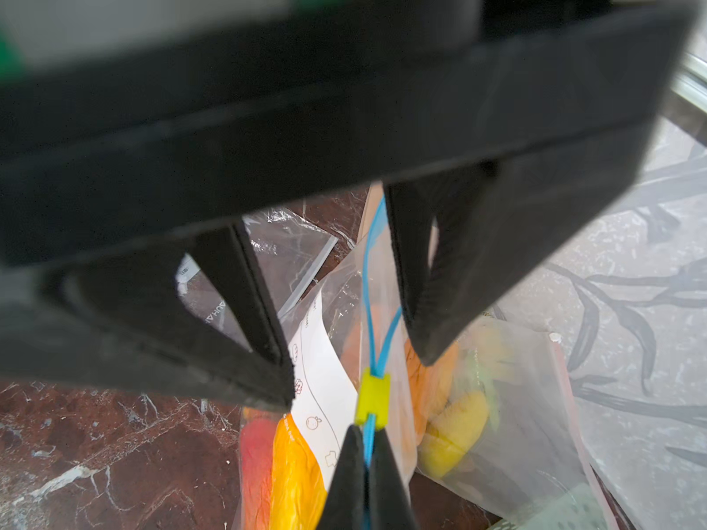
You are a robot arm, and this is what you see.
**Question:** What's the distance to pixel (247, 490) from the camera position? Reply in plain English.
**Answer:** The z-distance from the camera to pixel (247, 490) is 29.6 centimeters.

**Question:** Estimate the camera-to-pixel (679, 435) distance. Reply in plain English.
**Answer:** In this image, the depth of pixel (679, 435) is roughly 38.1 centimeters.

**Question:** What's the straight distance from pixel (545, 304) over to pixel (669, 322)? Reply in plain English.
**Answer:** The distance separating pixel (545, 304) and pixel (669, 322) is roughly 15.1 centimeters.

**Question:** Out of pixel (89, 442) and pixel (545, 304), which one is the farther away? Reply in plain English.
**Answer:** As for pixel (89, 442) and pixel (545, 304), the farther away is pixel (545, 304).

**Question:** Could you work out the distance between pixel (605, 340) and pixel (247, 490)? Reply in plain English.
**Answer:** The direct distance between pixel (605, 340) and pixel (247, 490) works out to 51.5 centimeters.

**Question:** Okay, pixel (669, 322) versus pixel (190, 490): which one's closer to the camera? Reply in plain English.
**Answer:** Of pixel (669, 322) and pixel (190, 490), the one in front from the camera's view is pixel (190, 490).

